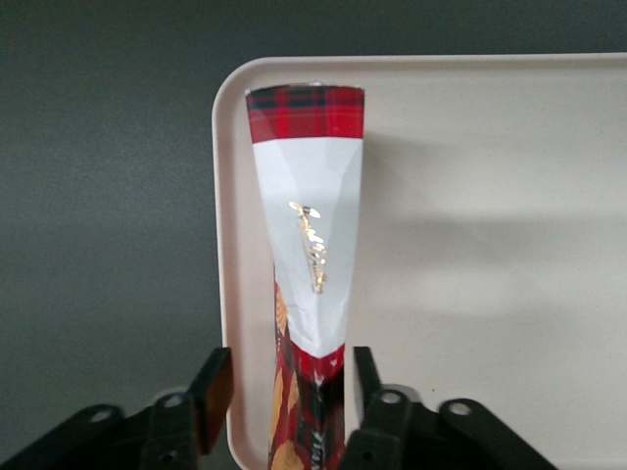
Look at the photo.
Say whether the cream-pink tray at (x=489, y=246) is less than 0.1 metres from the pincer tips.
No.
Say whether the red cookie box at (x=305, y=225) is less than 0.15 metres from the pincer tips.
Yes.
